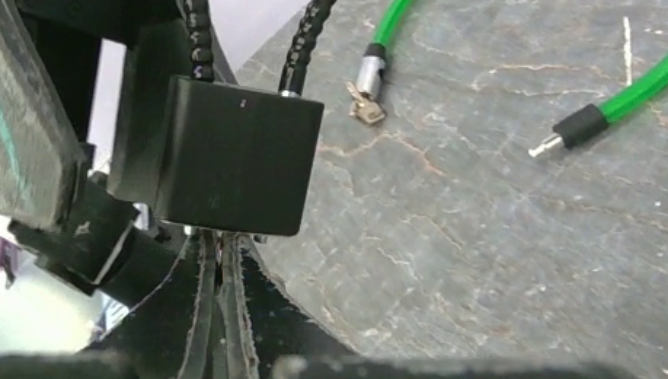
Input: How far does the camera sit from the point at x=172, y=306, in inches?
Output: Somewhere near 3.7 inches.
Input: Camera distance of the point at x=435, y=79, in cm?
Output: Looks like 50.8 centimeters.
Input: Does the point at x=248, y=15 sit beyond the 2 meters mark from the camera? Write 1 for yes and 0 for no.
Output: 0
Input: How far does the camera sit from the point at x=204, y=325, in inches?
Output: Roughly 3.4 inches.
